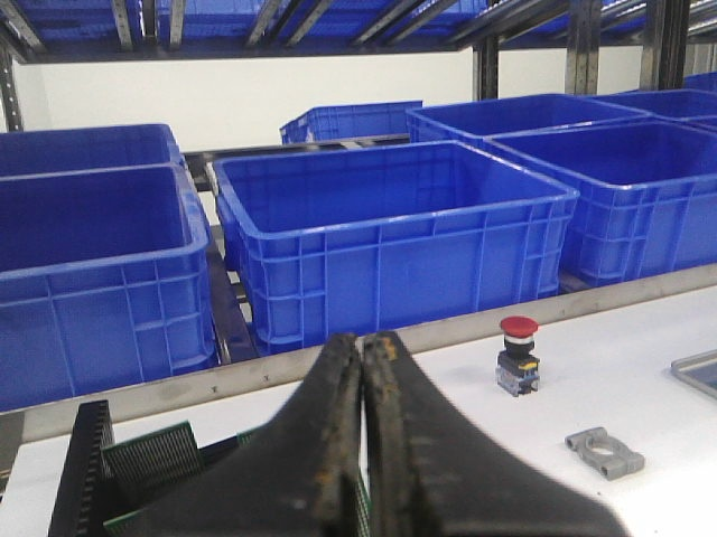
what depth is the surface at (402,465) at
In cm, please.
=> Maybe 7.5 cm.
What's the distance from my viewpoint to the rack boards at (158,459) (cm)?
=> Close to 40.5 cm.
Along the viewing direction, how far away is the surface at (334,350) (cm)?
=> Close to 11.5 cm.
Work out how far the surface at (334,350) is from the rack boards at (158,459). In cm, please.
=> About 35.0 cm, straight-line.
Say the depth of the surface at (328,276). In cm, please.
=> About 61.4 cm from the camera.
